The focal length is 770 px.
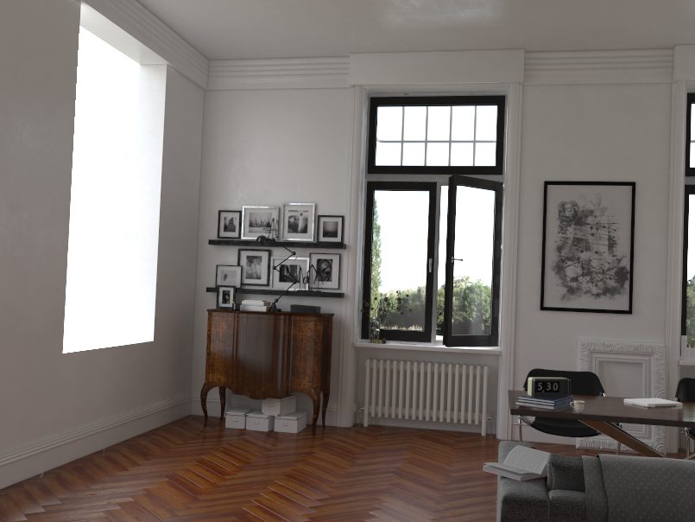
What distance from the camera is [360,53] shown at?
8.18 meters

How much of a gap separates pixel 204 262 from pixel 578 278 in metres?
4.02

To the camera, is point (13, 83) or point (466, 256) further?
point (466, 256)

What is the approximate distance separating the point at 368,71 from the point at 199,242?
8.70ft

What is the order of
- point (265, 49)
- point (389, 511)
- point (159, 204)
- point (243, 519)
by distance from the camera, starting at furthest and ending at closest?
point (265, 49)
point (159, 204)
point (389, 511)
point (243, 519)

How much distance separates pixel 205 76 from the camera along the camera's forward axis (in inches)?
337

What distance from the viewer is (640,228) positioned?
772 centimetres

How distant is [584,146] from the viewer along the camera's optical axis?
309 inches

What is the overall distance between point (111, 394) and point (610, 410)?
13.7 feet

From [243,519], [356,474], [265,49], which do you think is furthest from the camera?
[265,49]

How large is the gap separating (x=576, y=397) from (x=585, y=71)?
3.73m

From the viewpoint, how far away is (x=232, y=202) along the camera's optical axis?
8.54 m

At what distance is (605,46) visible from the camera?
25.3 ft

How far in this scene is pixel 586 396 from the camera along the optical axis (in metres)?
5.70

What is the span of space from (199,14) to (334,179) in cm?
222

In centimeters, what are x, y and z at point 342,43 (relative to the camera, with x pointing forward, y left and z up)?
(790, 5, 224)

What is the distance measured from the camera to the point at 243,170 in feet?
28.0

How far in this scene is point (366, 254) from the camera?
848cm

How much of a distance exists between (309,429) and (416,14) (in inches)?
166

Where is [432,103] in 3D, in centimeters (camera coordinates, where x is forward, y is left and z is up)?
(841, -94, 173)

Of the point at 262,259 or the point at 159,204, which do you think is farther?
the point at 262,259

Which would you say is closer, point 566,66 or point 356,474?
point 356,474

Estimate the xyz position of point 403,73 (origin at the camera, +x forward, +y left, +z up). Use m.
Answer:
(8.08, -0.59, 1.98)
